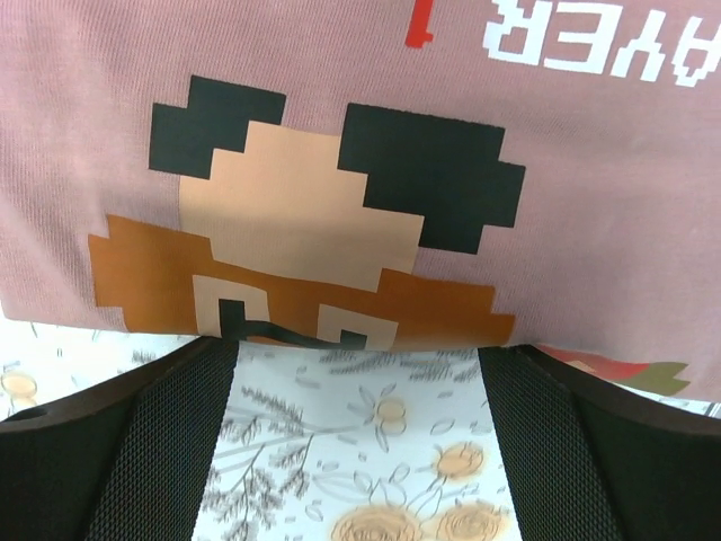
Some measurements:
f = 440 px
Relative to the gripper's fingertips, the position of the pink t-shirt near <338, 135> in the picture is higher.
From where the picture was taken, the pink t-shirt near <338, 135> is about 11 centimeters away.
